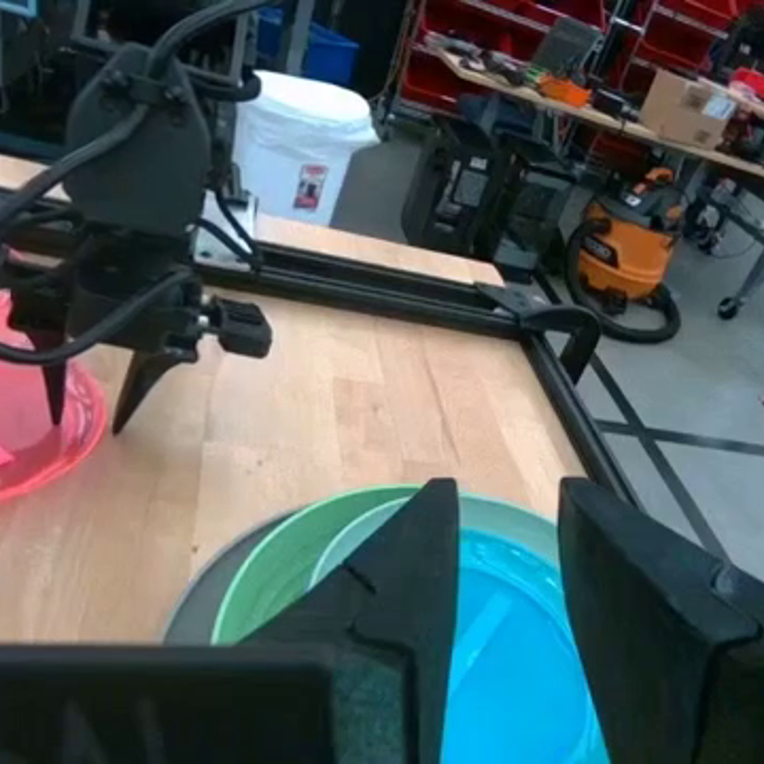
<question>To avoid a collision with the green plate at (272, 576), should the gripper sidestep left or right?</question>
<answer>right</answer>
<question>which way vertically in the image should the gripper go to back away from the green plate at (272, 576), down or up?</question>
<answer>up</answer>
